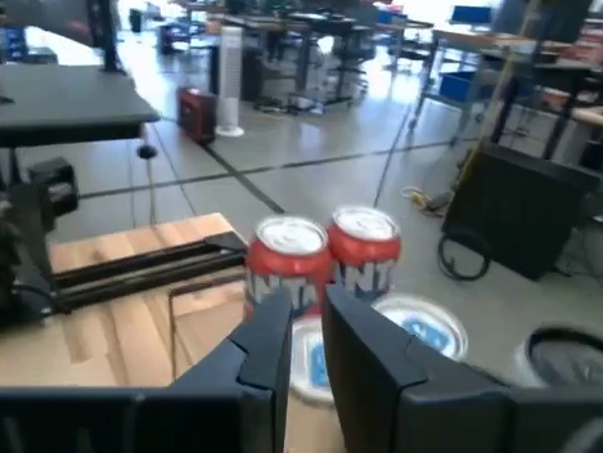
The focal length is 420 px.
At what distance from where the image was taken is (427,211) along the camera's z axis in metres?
2.937

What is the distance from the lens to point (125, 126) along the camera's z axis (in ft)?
3.009

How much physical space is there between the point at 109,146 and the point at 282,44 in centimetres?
255.0

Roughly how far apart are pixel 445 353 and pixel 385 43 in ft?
19.087

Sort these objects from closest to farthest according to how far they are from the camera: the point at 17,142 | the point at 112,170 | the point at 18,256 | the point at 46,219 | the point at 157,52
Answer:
the point at 46,219 < the point at 18,256 < the point at 17,142 < the point at 112,170 < the point at 157,52

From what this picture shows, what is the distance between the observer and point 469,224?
2443mm

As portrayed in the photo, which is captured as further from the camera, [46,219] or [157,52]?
[157,52]

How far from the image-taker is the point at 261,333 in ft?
0.250

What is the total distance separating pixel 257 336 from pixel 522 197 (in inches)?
97.10

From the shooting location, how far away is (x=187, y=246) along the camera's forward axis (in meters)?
0.729

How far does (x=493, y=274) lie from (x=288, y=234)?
2302 millimetres

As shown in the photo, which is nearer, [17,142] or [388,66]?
[17,142]

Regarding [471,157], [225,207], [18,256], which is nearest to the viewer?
[18,256]

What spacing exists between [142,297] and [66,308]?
0.106 meters

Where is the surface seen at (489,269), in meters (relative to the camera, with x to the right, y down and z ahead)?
(1.035, 0.239, 2.395)

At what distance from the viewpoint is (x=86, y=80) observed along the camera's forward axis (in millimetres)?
1121

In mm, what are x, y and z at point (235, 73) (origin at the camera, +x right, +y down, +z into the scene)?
(-580, -1338, 3652)

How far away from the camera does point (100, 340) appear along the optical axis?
541 millimetres

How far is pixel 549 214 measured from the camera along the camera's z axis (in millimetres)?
2201

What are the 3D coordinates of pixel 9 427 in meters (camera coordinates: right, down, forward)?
(-0.026, 0.018, 0.035)

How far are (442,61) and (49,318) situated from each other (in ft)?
12.776

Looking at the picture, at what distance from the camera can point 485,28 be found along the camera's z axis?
312.0 centimetres

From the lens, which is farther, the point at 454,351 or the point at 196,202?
the point at 196,202
